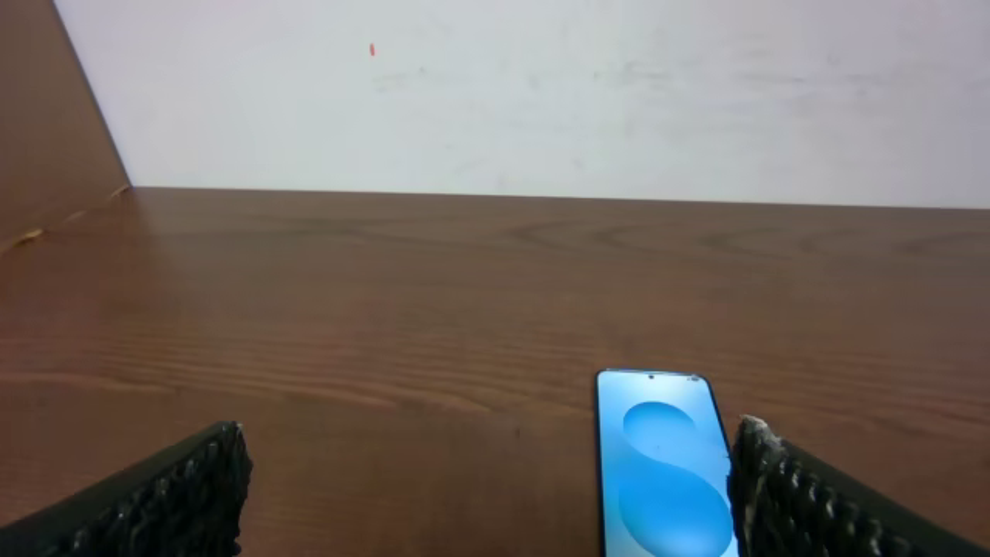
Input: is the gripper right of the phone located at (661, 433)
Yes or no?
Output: No
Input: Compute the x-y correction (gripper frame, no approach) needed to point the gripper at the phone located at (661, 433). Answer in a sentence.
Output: To center the phone located at (661, 433) on the tool axis, the gripper moves 9.5 centimetres right and 13.8 centimetres down.
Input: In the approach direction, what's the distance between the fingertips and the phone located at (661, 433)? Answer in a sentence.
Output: Ignoring sideways offset, the phone located at (661, 433) is ahead of the fingertips along the gripper's pointing direction by 15.3 centimetres.
